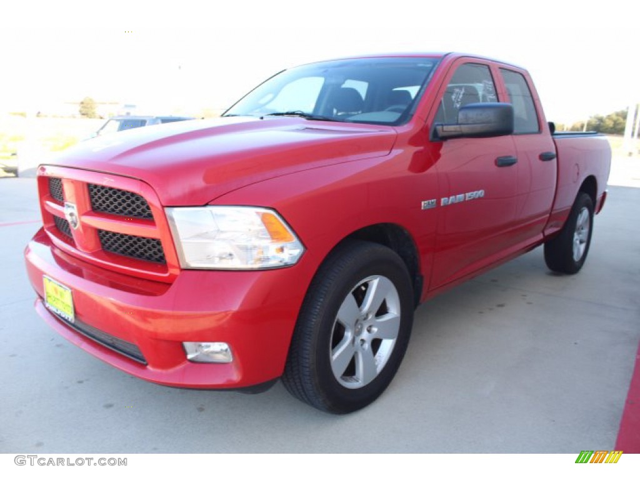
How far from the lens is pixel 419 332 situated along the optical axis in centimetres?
346

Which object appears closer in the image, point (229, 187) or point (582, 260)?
point (229, 187)

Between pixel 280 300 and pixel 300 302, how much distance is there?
108mm

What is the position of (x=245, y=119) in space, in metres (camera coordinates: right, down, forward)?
(-0.42, -0.68, 2.96)

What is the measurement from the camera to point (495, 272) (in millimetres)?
4977

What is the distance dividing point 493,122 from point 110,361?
2.15 m

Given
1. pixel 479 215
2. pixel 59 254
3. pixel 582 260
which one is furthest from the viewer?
pixel 582 260

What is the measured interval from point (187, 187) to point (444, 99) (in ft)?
5.58

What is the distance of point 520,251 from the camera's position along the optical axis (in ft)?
12.7

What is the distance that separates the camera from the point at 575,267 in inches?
191

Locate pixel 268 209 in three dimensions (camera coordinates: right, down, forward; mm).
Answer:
(-192, -115, 1941)

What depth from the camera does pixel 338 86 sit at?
10.7ft

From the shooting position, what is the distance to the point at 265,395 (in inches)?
105

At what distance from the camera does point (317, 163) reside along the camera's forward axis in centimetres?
218

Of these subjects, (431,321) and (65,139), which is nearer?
(431,321)

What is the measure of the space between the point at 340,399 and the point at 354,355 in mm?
211

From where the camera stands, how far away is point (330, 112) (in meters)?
3.11

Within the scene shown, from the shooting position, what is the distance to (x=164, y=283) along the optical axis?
2004mm

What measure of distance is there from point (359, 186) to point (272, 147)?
0.41 metres

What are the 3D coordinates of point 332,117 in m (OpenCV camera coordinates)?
(0.07, -0.71, 3.04)

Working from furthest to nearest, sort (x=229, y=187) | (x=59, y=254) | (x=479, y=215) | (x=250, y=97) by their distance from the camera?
(x=250, y=97)
(x=479, y=215)
(x=59, y=254)
(x=229, y=187)

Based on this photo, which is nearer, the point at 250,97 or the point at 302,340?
the point at 302,340

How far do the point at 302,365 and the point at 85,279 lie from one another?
97 centimetres
